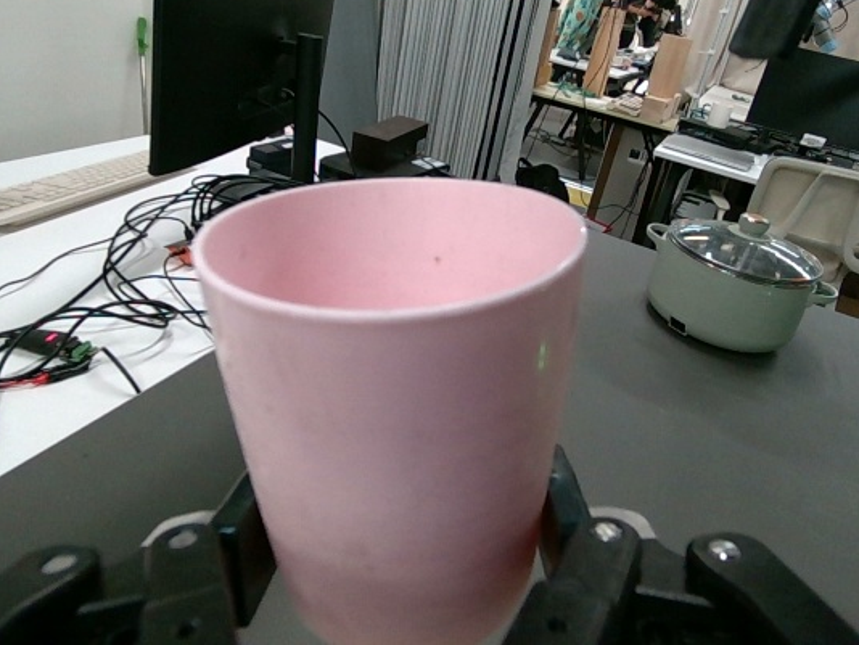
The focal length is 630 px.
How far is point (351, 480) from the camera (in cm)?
9.6
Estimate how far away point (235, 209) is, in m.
0.124
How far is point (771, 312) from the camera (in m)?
0.923
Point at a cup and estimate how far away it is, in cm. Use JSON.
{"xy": [391, 406], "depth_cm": 8.8}
